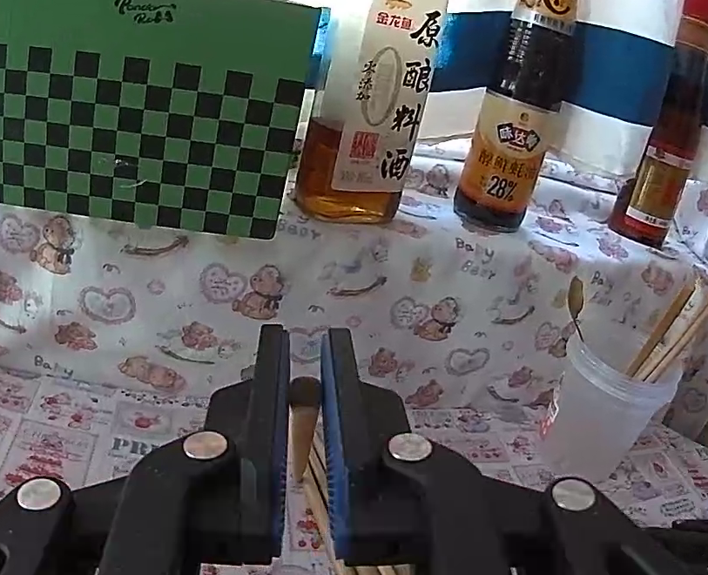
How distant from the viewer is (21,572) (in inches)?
1.96

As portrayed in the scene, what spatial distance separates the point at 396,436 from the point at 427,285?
0.284 metres

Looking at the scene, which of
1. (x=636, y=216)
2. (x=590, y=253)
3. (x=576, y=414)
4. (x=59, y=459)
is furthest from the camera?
(x=636, y=216)

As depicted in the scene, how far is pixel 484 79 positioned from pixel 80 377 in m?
0.381

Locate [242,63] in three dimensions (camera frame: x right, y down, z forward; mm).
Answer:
(-55, -111, 245)

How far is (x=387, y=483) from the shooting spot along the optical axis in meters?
0.085

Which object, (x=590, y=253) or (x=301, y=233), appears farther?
(x=590, y=253)

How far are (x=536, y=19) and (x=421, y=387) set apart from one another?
290 millimetres

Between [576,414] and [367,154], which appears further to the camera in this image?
[576,414]

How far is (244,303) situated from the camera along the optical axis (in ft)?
1.097

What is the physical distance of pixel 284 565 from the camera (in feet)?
0.893

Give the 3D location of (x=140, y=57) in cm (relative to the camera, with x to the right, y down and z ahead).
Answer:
(-10.5, -11.2, 23.1)

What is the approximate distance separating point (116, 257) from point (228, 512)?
0.870 feet

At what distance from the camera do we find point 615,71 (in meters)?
0.338

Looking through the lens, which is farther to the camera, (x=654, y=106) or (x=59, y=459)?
(x=654, y=106)

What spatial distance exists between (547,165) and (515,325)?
18.4 centimetres

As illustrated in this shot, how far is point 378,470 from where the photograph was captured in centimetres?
8.7

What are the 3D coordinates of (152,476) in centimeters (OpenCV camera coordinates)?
(-2.8, 2.8, 7.1)

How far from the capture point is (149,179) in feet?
0.879

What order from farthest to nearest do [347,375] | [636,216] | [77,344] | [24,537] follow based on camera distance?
1. [636,216]
2. [77,344]
3. [347,375]
4. [24,537]

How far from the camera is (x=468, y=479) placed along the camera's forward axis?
0.079 metres

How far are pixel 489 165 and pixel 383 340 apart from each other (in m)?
0.152

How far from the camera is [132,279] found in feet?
1.008
